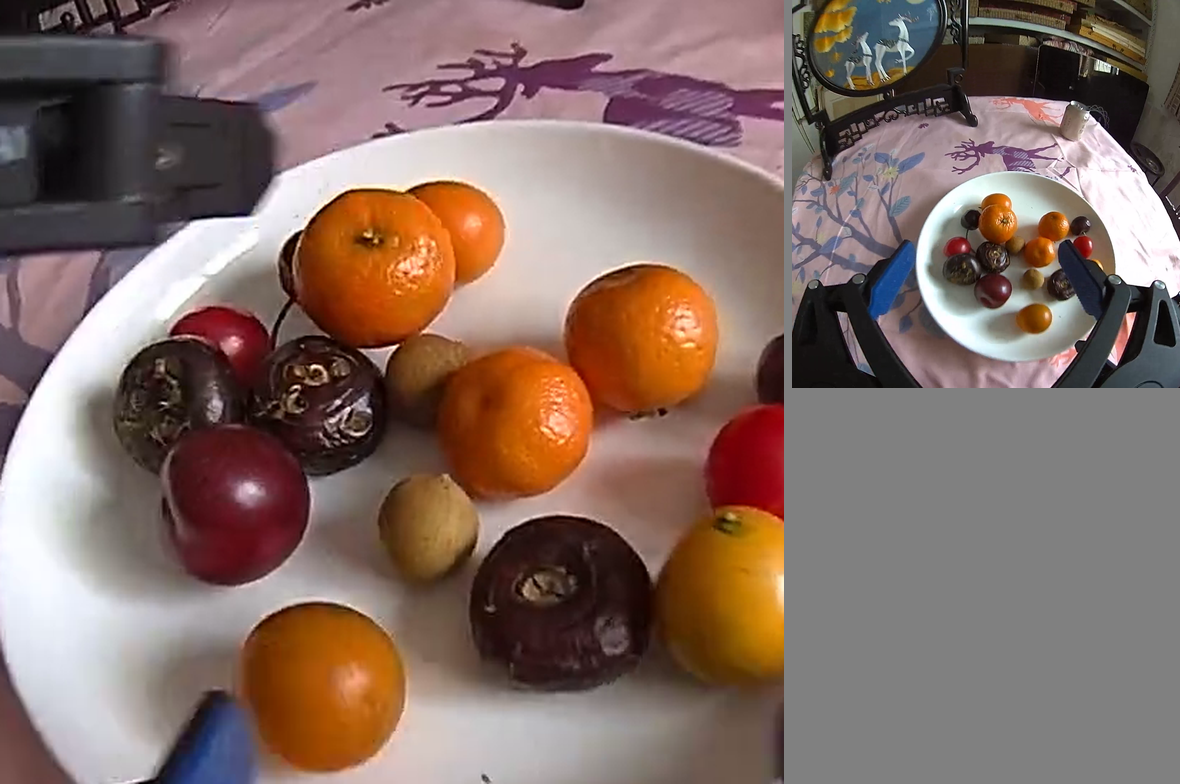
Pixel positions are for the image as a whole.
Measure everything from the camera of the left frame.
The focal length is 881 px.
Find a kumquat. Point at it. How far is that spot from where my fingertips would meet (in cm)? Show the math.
Where the fingertips would meet: pixel (528, 718), depth ≈ 12.9 cm
Kumquat: pixel (323, 687), depth ≈ 16.7 cm
Ahead = object depth − fingertip depth = 16.7 − 12.9 = 3.8 cm
Right of the fingertips ≈ -4.0 cm
Down from the fingertips ≈ 0.5 cm
Straight-line distance = √(ahead² + right² + down²) = √(3.8² + (-4.0)² + 0.5²) = 5.5 cm
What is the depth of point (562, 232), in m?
0.283
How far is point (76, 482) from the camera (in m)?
0.230
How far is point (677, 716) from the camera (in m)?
0.185
